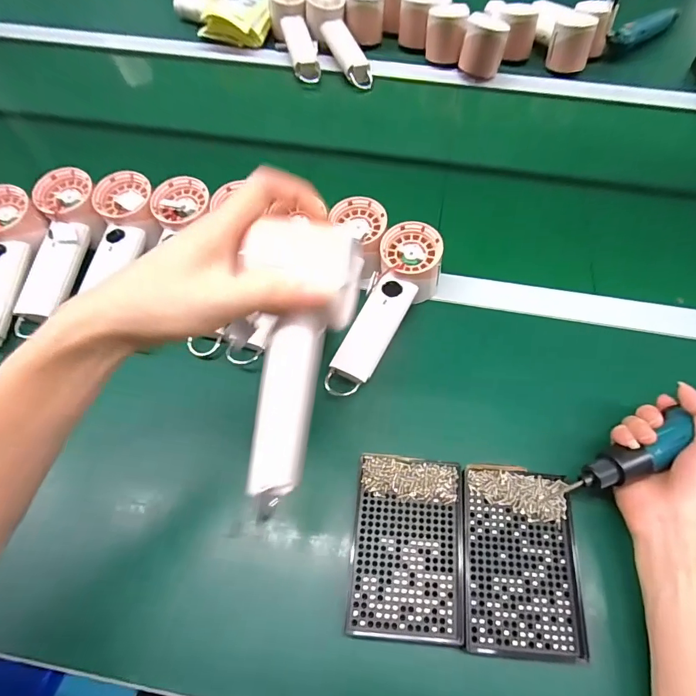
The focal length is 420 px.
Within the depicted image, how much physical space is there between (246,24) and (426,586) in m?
0.882

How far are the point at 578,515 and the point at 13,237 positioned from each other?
0.647m

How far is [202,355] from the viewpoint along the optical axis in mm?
443

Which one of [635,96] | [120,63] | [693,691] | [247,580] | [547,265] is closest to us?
[693,691]

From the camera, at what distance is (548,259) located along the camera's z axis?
0.546 metres

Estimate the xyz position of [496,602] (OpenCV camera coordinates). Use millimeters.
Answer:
(114, 196, 290)

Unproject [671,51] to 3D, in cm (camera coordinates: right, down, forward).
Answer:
(59.9, -53.7, 78.2)

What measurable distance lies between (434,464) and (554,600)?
13.6 cm

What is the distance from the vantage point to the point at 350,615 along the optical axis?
295 mm

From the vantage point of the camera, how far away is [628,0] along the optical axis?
108.3 cm

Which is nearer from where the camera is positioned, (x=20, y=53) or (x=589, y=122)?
(x=589, y=122)

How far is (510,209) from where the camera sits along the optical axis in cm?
57.0

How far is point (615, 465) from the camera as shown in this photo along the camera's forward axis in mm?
303

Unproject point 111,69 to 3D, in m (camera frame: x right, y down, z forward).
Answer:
(-0.477, -0.561, 0.961)

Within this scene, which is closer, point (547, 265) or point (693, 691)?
point (693, 691)

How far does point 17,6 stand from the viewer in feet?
4.312

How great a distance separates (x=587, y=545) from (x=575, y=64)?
74.1cm

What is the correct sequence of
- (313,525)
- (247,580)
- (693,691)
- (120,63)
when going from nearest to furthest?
(693,691)
(247,580)
(313,525)
(120,63)

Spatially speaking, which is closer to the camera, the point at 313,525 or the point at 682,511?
the point at 682,511

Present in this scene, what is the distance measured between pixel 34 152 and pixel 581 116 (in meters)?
1.153

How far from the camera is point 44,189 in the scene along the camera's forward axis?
0.519 metres

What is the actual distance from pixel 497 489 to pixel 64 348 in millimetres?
318

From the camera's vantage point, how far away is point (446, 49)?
0.722 m
